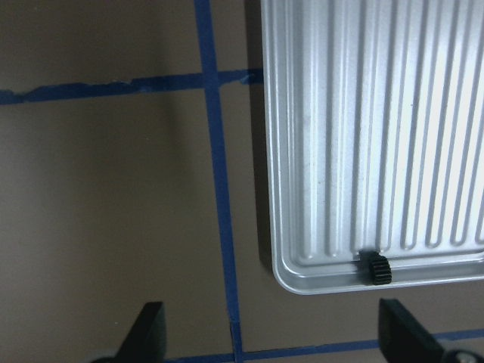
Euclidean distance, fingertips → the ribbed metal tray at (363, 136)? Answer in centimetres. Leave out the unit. 13.9
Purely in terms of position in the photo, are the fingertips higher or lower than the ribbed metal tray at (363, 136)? lower
